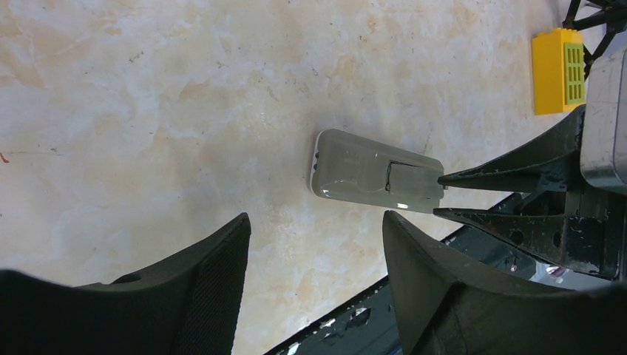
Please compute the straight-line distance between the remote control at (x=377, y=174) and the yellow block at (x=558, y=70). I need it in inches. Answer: About 12.3in apart.
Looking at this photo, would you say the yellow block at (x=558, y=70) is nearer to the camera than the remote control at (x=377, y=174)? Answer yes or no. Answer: No
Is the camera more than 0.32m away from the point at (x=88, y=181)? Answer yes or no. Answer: No
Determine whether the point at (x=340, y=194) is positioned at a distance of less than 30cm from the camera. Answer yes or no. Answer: Yes
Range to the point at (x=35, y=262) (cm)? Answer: Roughly 15.1cm from the viewpoint.
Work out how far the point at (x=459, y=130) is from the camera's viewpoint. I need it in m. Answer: The depth is 0.326m.
